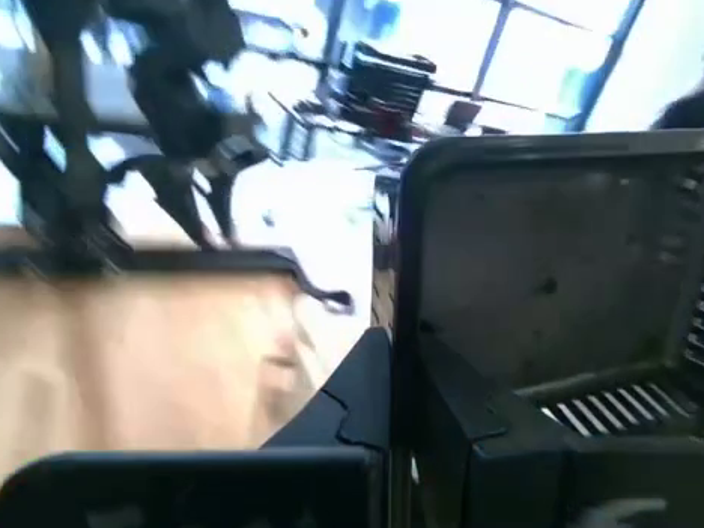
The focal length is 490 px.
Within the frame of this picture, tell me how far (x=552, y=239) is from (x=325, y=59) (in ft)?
12.093

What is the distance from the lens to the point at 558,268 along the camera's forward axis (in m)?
0.176

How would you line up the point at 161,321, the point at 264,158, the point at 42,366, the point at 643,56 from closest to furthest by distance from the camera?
1. the point at 264,158
2. the point at 42,366
3. the point at 161,321
4. the point at 643,56

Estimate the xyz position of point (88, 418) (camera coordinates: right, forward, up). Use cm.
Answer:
(-29.6, 54.1, -17.4)

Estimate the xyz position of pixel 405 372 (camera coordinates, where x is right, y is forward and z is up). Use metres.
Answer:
(0.010, 0.090, -0.020)

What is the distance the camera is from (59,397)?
0.555m

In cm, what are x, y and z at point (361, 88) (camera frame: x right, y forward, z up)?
(6.5, 329.4, 119.0)

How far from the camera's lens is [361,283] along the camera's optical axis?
0.994 meters

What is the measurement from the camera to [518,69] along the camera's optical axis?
3904 millimetres

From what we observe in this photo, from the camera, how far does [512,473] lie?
5.1cm

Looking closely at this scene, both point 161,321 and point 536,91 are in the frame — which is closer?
point 161,321

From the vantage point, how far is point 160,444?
0.537 metres

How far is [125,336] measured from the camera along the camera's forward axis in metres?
0.673

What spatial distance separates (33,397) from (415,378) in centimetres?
60.6

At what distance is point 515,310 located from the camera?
0.573 ft

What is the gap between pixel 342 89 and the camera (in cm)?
335.9

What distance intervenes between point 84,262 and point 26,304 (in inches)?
4.41

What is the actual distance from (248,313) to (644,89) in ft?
13.449

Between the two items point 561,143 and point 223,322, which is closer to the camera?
point 561,143

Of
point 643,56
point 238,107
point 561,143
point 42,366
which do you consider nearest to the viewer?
point 561,143

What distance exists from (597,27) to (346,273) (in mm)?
3901

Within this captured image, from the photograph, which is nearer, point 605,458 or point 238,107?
point 605,458

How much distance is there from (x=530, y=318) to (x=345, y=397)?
0.125m
